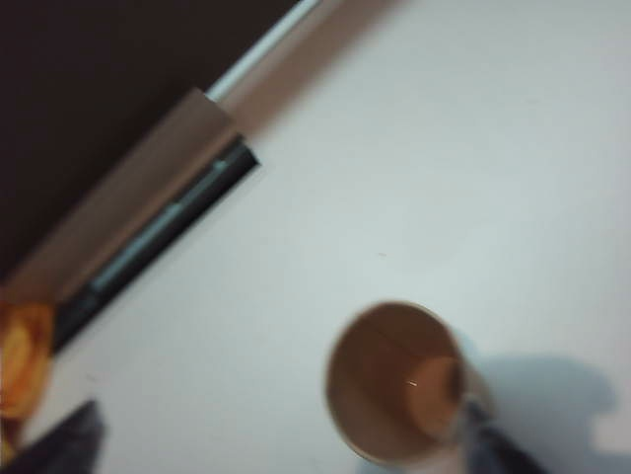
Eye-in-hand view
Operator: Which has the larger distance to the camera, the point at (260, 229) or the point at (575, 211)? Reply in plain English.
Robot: It's the point at (260, 229).
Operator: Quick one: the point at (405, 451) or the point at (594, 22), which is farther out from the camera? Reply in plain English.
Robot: I'd go with the point at (594, 22).
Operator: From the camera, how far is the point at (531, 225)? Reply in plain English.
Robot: Somewhere near 30.1 centimetres.
